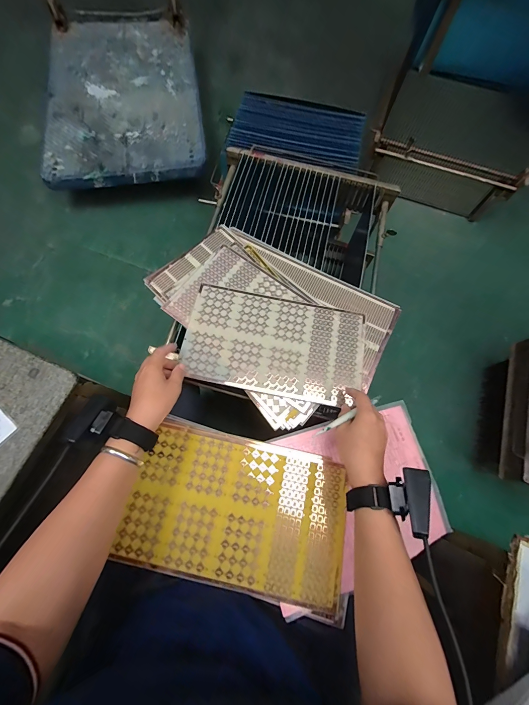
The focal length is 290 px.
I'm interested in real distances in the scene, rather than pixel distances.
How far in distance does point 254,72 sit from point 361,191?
1.252m

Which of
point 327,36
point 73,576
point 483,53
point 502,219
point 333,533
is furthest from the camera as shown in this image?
point 327,36

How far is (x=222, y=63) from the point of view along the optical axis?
141.8cm

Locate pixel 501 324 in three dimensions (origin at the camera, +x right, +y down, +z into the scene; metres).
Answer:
(0.930, -0.111, 1.155)

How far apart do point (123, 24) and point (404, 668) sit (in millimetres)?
2102

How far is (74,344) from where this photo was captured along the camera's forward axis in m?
0.999

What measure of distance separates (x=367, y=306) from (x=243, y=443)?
0.340 metres

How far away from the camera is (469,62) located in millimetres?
803

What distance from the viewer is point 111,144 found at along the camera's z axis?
1087mm

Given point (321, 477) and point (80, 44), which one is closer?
point (321, 477)

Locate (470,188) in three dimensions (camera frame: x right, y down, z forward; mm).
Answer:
(817, -648, 1166)

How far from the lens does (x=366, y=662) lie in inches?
11.36

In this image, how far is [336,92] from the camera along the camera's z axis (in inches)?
65.46

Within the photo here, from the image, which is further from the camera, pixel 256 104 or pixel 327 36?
pixel 327 36

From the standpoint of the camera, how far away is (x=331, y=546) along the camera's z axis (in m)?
0.412

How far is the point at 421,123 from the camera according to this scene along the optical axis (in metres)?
1.155

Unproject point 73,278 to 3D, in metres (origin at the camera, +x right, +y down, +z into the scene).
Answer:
(-0.701, -0.272, 1.081)

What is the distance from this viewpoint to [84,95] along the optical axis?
113.6 centimetres

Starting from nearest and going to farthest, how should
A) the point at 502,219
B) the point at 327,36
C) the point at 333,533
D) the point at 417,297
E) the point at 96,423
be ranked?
1. the point at 96,423
2. the point at 333,533
3. the point at 417,297
4. the point at 502,219
5. the point at 327,36

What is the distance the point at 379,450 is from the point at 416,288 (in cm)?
93.0

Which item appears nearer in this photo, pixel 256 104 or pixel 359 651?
pixel 359 651

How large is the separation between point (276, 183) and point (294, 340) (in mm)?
380

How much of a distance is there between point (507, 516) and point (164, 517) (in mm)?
1281
